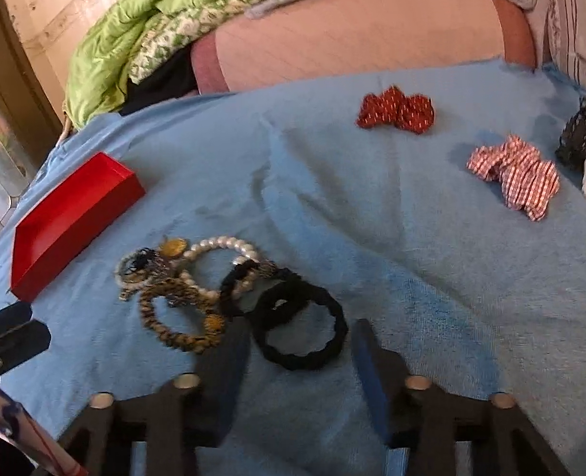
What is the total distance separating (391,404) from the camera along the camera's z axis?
6.7 cm

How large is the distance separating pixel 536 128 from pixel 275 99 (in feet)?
1.394

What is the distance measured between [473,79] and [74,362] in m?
0.680

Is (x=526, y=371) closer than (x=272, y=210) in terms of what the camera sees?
Yes

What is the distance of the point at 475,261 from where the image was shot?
177mm

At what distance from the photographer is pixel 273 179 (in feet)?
0.992

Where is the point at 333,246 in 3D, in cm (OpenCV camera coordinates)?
(3.1, 0.6, 21.9)

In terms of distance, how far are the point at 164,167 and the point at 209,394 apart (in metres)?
0.405

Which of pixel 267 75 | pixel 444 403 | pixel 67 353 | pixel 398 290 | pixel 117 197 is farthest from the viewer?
pixel 267 75

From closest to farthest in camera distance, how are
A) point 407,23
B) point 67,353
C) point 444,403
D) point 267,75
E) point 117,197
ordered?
point 444,403
point 67,353
point 117,197
point 407,23
point 267,75

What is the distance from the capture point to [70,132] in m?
0.745

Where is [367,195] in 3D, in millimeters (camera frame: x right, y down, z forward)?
(66, -38, 251)

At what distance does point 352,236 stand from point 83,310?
276 millimetres

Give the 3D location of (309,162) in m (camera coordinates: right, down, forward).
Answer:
(0.018, -0.081, 0.308)

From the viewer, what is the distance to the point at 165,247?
267 mm

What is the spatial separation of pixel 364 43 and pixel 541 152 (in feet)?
1.375

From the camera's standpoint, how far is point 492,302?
153 millimetres

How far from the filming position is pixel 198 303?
20.4 cm

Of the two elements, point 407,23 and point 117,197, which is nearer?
point 117,197

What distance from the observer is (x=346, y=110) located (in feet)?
1.254

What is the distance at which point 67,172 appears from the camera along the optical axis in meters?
0.527

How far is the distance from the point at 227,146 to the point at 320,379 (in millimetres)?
336
